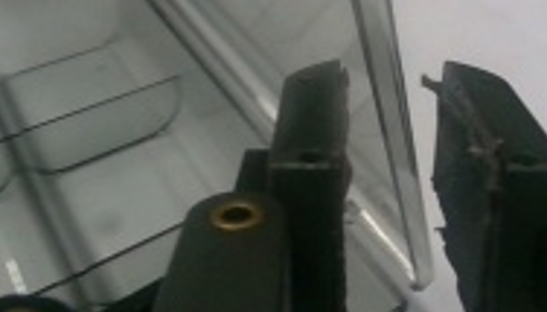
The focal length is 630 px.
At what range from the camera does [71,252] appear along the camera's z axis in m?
0.208

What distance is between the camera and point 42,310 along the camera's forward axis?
0.212 feet

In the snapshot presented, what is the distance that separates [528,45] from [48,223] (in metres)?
0.225

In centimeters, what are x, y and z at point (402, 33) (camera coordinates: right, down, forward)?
(6.3, -5.9, 29.8)

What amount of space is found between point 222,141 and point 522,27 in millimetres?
174

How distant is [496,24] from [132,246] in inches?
8.10

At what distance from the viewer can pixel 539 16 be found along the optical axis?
1.025ft

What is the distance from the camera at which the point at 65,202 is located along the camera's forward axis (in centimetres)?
22.0

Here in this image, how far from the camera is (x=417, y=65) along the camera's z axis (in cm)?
28.1

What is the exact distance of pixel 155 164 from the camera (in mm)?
234

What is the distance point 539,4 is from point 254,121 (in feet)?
0.674

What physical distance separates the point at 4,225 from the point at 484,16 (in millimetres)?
235

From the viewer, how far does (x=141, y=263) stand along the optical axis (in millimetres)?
205

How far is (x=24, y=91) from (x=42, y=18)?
3.0 centimetres

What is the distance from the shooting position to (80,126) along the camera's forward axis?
0.221 meters

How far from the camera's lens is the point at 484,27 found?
302 mm

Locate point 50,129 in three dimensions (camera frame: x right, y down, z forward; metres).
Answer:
(-0.072, -0.009, 0.215)

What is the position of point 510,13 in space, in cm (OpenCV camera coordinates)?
(12.3, -7.4, 31.2)
